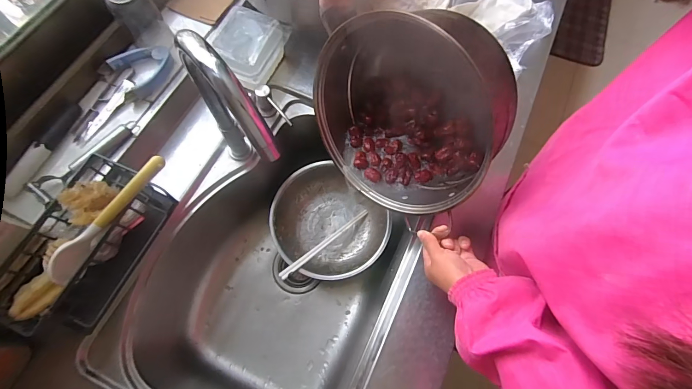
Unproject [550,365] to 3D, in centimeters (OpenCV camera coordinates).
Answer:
(19.1, 16.0, 31.9)

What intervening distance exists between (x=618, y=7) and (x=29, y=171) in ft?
8.252

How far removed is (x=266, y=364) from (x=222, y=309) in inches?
5.48

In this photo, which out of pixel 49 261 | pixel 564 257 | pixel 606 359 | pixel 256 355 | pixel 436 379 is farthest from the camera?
pixel 256 355

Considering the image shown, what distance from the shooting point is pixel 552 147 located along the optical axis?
1.392 ft

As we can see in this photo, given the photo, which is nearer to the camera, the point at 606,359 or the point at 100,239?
the point at 606,359

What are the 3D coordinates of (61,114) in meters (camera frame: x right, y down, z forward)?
(-0.453, -0.127, 0.544)

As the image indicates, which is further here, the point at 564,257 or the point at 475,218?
the point at 475,218

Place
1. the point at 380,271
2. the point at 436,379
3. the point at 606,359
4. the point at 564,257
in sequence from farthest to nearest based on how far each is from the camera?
the point at 380,271
the point at 436,379
the point at 564,257
the point at 606,359

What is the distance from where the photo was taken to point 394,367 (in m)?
0.494

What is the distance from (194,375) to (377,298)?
14.34 inches

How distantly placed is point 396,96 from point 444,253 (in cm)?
26.1

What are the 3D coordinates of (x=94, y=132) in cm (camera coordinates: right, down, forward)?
(-40.2, -9.9, 54.7)

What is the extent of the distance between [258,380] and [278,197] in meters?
0.350

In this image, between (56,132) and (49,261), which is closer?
(49,261)

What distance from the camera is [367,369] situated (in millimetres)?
494

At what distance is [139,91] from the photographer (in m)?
0.575

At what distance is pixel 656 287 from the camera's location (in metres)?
0.210

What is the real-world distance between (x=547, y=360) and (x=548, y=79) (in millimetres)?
1687

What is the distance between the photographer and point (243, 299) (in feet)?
2.328

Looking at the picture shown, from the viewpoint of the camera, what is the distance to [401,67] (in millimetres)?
521

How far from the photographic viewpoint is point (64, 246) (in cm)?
42.5

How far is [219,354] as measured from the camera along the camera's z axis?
0.648 metres
